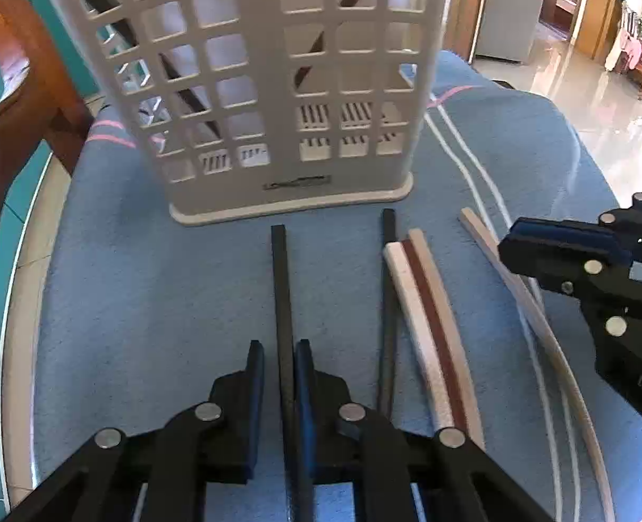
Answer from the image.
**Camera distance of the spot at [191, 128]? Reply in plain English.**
Close to 11.4 cm.

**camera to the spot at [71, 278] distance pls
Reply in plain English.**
Its depth is about 11.8 cm.

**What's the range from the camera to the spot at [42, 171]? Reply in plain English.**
Its depth is about 74.4 cm.

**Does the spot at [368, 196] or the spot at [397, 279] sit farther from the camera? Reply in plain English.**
That's the spot at [368, 196].

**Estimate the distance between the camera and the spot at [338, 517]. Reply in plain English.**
9.1 cm from the camera.

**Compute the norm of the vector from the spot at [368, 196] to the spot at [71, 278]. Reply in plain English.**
It's about 15.2 cm.

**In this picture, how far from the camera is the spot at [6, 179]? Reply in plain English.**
9.6 cm, roughly.

